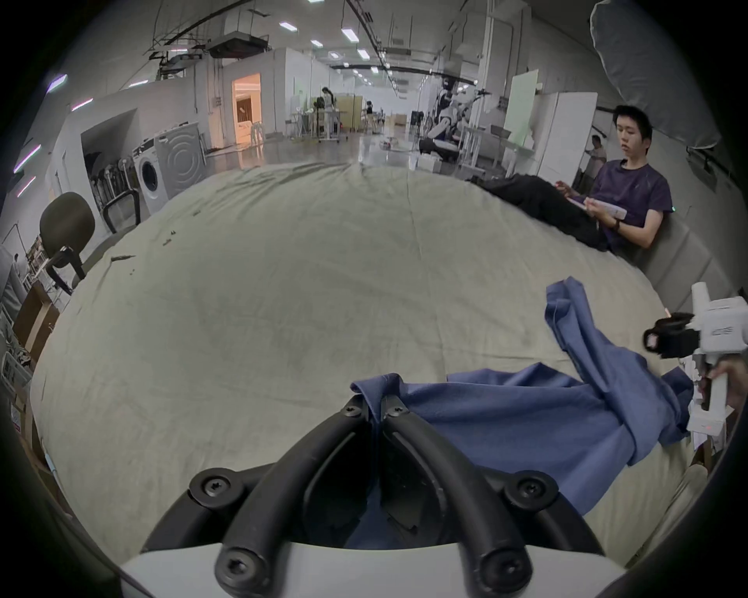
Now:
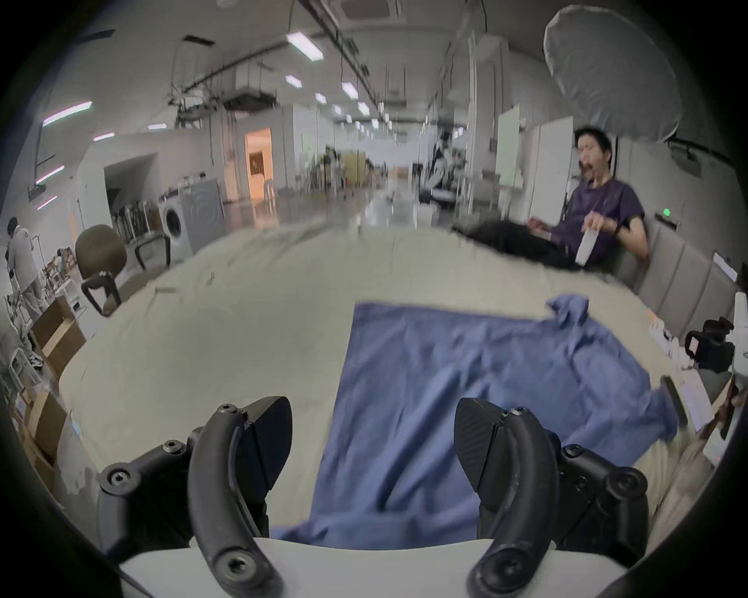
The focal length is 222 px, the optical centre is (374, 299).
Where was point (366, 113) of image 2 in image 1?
[366, 59]
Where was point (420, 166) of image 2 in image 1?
[420, 115]
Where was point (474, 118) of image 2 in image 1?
[485, 75]
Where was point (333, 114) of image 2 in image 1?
[330, 59]
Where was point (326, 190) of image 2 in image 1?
[318, 134]
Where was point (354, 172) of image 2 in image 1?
[349, 116]
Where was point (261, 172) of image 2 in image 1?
[249, 118]
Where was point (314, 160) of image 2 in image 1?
[306, 103]
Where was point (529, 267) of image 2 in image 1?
[564, 240]
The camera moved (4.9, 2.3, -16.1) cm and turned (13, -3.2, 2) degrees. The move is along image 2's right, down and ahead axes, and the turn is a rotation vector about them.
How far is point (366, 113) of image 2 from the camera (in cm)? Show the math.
Same point in image 1: (366, 59)
Lens distortion: too large to triangulate
Depth by eye ≈ 520.2 cm
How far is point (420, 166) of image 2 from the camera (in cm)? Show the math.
Same point in image 1: (420, 115)
Lens distortion: too large to triangulate
Depth by eye ≈ 586.6 cm
